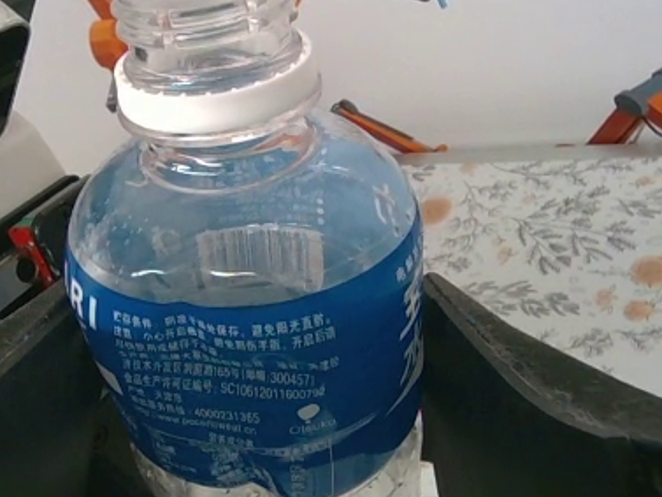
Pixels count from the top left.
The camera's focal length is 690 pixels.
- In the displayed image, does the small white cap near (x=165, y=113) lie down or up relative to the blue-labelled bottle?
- up
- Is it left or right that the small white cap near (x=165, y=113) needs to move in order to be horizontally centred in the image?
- right
